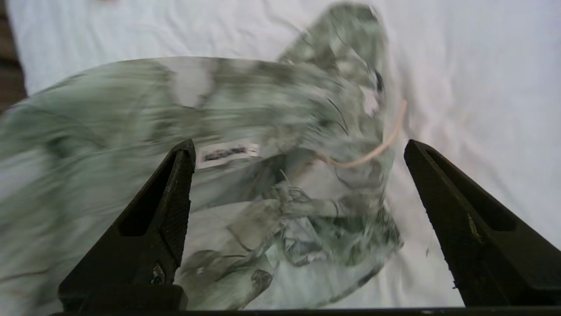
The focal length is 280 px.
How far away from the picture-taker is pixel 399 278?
0.434 metres

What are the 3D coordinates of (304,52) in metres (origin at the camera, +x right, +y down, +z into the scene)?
(0.034, -0.158, 0.418)

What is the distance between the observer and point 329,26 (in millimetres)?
396

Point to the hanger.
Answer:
(372, 152)

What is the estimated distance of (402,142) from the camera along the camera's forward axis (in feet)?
1.321

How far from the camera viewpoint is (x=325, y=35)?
1.311 ft

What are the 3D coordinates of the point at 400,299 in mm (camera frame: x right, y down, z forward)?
(183, 216, 433)

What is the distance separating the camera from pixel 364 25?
38.2 cm

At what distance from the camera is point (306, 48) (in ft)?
1.363

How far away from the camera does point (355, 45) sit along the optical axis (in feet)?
1.274

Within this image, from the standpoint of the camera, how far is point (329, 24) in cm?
39.6
